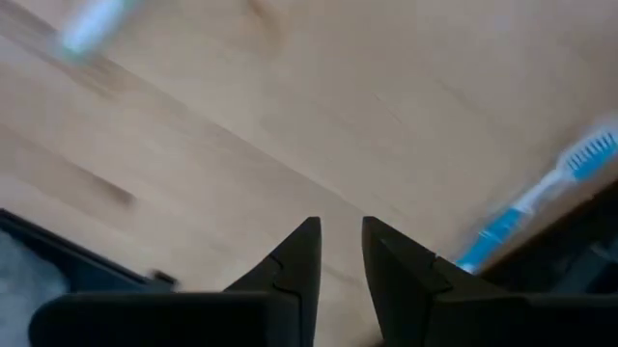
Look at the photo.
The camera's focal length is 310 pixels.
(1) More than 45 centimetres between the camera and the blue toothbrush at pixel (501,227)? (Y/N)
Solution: N.
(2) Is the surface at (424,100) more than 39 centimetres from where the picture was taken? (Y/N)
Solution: N.
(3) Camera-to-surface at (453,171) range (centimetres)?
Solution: Maybe 19.6 centimetres.
